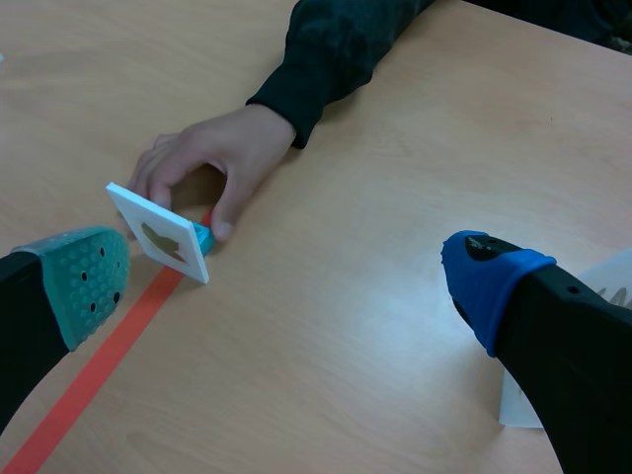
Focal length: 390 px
estimated depth of the spot at (195, 174) = 37.7 cm.
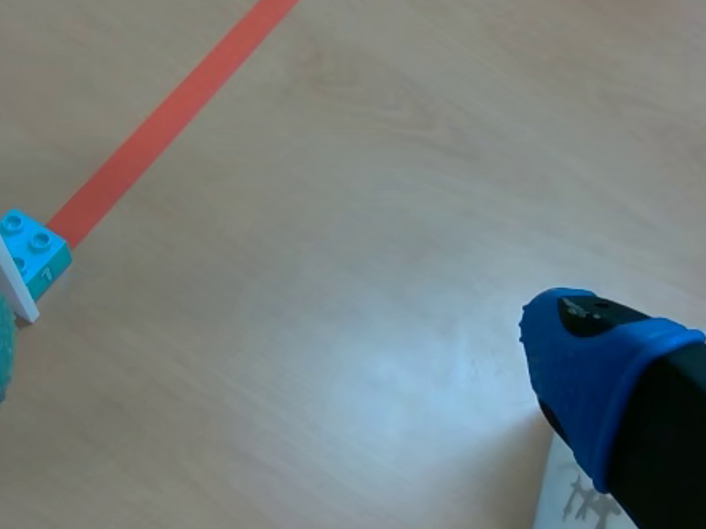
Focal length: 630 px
estimated depth of the spot at (18, 251) = 29.0 cm.
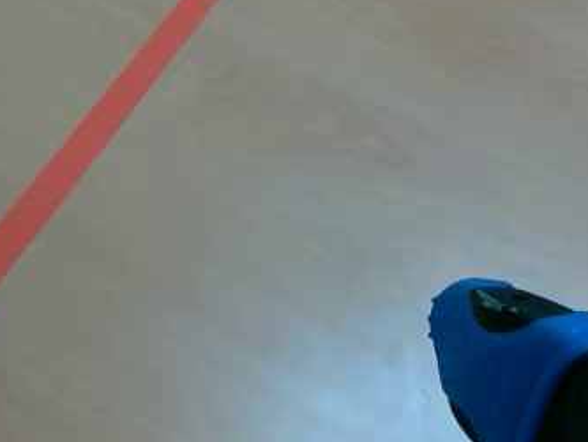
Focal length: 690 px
estimated depth of the spot at (516, 320) = 9.2 cm.
